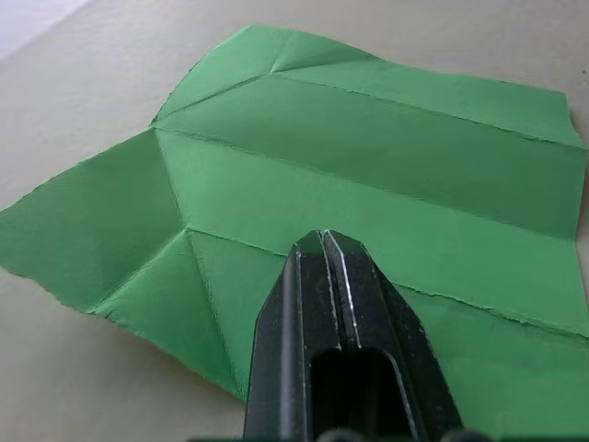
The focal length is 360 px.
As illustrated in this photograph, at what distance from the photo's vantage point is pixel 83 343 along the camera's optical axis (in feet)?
0.288

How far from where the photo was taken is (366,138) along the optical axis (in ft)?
0.416

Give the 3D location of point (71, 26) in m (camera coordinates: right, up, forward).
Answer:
(-0.112, 0.097, 0.179)

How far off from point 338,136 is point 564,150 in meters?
0.079

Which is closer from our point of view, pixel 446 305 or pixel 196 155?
pixel 446 305

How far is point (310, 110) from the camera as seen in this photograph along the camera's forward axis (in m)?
0.133

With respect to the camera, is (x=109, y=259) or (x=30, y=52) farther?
(x=30, y=52)

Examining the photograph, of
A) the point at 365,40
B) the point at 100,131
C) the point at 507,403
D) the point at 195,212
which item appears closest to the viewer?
the point at 507,403

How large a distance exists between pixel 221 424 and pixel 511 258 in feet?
0.285

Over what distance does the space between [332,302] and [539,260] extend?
71mm

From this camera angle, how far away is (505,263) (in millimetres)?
100

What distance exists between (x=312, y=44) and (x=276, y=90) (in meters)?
0.033

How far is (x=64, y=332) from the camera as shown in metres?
0.088

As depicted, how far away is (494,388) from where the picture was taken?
0.086 metres

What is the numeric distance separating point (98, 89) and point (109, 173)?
62 mm

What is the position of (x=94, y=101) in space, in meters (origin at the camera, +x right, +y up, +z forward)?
(-0.082, 0.048, 0.146)

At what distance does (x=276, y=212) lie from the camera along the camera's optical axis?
0.360ft

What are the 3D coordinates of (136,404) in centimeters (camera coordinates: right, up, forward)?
(-3.6, -4.2, 8.3)

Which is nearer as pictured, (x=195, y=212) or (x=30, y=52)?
(x=195, y=212)

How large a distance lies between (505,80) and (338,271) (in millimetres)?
137

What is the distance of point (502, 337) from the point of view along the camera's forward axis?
9.2 cm

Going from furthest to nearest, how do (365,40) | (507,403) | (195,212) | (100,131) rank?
(365,40)
(100,131)
(195,212)
(507,403)

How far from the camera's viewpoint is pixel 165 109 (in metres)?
0.136
